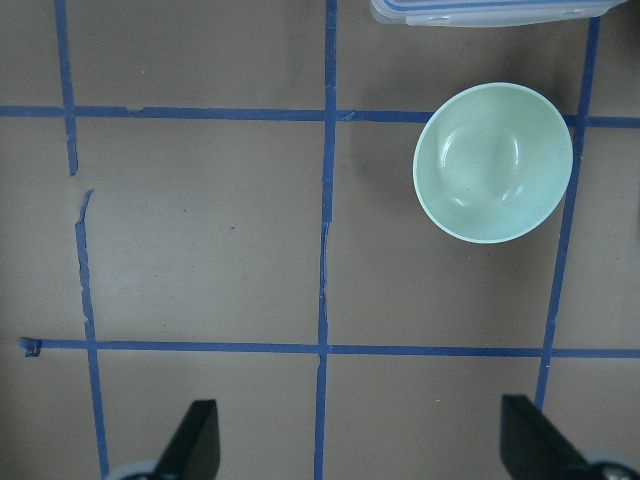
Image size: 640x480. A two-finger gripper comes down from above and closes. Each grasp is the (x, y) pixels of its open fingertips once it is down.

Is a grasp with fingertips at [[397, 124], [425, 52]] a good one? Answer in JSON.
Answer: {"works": false, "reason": "misses"}

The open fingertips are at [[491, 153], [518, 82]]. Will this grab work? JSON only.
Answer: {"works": true}

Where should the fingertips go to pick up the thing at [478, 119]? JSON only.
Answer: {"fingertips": [[479, 181], [577, 175]]}

